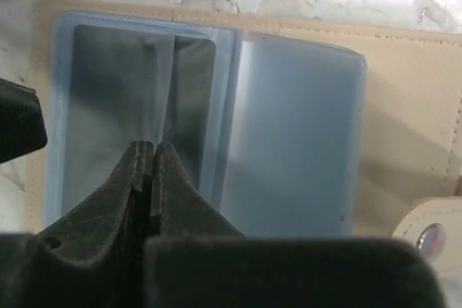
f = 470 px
the tan card holder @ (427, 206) lateral position vs fingertips ... right by 7.5 centimeters
